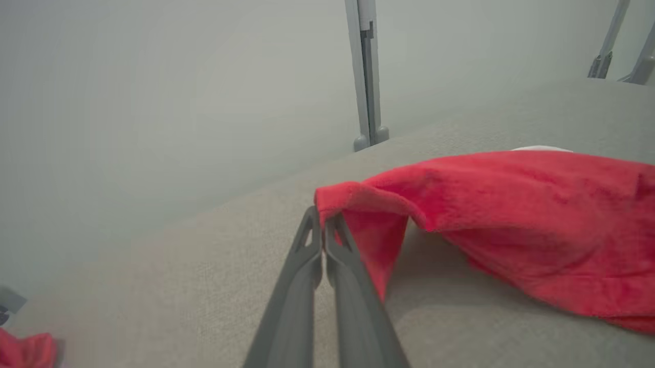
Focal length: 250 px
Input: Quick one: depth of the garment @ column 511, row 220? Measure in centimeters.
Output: about 14.1 cm
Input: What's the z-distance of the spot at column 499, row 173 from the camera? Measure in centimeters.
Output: about 16.1 cm
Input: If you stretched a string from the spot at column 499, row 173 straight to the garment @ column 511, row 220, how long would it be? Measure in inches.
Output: about 1.4 in
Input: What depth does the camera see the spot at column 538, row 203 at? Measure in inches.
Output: about 5.7 in
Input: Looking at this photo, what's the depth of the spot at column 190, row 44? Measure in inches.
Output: about 17.8 in
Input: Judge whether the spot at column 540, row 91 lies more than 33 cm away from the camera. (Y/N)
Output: Y
